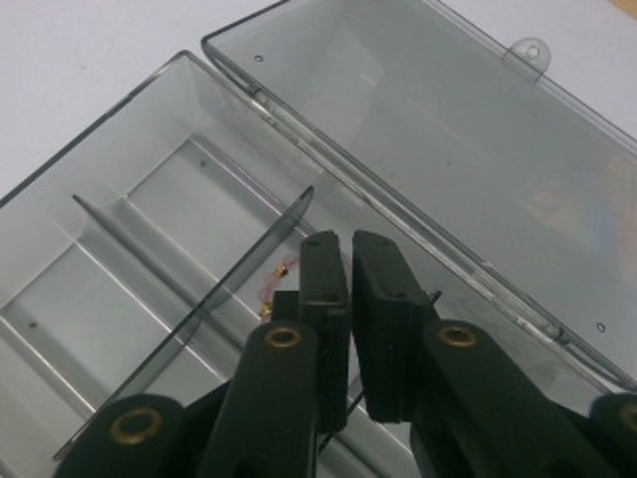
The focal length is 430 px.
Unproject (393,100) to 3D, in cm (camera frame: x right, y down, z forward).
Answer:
(3.4, -6.4, 20.2)

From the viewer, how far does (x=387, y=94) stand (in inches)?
7.99

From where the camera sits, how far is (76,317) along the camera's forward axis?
0.158 m

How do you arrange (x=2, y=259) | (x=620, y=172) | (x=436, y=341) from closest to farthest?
(x=436, y=341) → (x=2, y=259) → (x=620, y=172)

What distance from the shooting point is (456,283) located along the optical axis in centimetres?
14.4

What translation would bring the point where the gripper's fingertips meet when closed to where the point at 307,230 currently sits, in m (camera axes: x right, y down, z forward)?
(-0.008, -0.010, 0.065)

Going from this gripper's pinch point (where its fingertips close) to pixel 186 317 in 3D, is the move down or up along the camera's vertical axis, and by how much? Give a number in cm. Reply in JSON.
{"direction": "down", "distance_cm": 2.1}

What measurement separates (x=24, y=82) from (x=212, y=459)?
0.674ft

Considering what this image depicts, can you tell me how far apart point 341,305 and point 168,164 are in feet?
0.434

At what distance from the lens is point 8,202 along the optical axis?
0.125 meters

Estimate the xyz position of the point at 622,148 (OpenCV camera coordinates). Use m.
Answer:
(0.142, -0.042, 0.208)

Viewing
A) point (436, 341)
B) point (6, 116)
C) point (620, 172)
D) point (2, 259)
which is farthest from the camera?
point (620, 172)

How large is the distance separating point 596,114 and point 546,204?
0.056 m

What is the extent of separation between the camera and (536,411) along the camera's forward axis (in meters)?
0.054

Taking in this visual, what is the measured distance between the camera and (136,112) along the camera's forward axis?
5.70 inches

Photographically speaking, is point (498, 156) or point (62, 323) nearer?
point (62, 323)

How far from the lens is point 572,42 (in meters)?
0.225

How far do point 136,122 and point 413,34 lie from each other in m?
0.141

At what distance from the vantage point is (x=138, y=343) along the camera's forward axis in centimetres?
15.8

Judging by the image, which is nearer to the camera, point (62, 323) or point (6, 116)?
point (62, 323)

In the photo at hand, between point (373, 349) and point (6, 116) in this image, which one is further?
point (6, 116)

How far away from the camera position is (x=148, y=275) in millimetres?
165

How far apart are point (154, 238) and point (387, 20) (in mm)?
153

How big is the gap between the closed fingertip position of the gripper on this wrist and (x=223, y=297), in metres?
0.064

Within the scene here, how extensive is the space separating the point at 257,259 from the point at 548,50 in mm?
170

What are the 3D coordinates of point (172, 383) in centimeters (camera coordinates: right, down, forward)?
(-5.3, 5.3, 15.5)

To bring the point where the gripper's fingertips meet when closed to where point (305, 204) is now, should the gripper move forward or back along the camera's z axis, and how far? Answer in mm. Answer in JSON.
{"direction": "forward", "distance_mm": 53}
